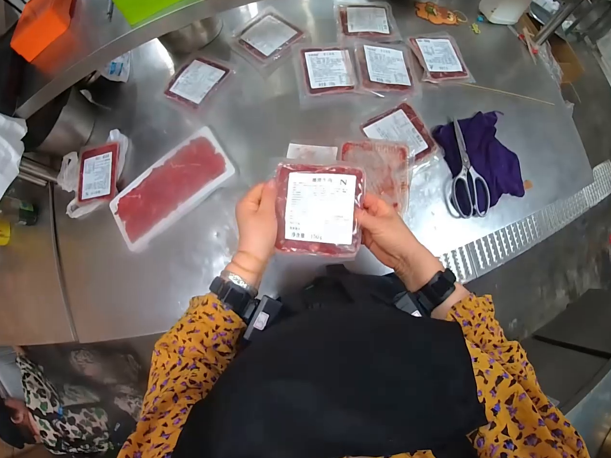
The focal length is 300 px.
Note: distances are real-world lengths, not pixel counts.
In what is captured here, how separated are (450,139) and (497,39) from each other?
45.1 cm

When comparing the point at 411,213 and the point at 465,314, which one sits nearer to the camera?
the point at 465,314

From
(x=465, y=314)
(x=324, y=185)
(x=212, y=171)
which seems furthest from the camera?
(x=212, y=171)

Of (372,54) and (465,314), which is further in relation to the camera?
(372,54)

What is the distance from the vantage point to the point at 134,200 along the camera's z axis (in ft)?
1.786

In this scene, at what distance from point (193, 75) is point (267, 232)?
0.448 meters

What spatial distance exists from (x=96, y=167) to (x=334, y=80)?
58.9 cm

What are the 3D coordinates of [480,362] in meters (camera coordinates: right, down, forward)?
(0.144, 0.114, 0.196)

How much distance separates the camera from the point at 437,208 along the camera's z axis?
55.8 centimetres

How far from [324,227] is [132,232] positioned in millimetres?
409

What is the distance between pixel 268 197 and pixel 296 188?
4.3cm

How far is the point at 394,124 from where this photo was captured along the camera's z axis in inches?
22.12

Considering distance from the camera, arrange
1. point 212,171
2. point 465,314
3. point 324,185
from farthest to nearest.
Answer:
1. point 212,171
2. point 324,185
3. point 465,314

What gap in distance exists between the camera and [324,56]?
1.882ft

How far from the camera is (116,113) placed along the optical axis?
0.610 meters

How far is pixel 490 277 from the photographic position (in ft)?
4.449

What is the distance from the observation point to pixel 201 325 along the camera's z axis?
349mm

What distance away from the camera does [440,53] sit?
57.0cm

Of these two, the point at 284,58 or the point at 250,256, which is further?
the point at 284,58

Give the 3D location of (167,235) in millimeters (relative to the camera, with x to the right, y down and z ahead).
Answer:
(-273, 15, 541)

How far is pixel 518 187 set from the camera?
1.791 feet

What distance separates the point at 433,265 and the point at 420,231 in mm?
194

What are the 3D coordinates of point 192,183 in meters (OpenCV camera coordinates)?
(-0.218, -0.086, 0.536)
